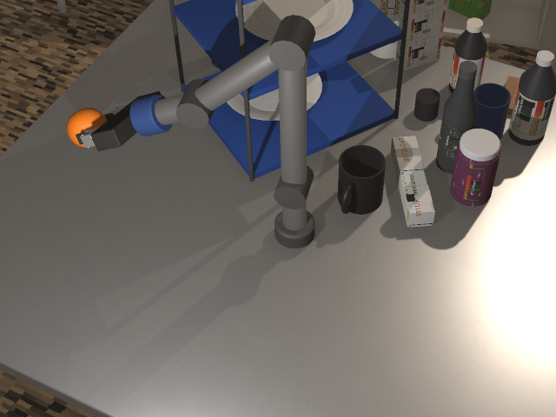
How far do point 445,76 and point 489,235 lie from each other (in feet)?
1.39

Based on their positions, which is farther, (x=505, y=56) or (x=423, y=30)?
(x=505, y=56)

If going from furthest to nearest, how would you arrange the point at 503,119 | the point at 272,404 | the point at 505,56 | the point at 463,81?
the point at 505,56
the point at 503,119
the point at 463,81
the point at 272,404

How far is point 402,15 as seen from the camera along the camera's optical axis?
5.904 ft

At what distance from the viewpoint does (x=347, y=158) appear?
5.318ft

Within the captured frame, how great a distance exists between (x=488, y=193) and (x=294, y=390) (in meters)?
0.51

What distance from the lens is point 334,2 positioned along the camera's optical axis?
1682mm

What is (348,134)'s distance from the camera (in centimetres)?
174.9

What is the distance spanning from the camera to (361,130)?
176.2cm

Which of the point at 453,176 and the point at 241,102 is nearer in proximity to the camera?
the point at 453,176

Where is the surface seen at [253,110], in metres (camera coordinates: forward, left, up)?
(1.780, 0.048, 0.190)

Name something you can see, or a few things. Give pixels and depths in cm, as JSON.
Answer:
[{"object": "bottle", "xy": [533, 102], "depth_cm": 165.0}]

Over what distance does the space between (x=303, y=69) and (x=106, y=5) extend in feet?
7.01

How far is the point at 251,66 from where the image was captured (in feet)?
4.31

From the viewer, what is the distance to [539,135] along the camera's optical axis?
171.7cm

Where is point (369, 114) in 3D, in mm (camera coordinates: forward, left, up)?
(1780, -178, 183)

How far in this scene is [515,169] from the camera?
5.549ft

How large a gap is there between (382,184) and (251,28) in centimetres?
36.4
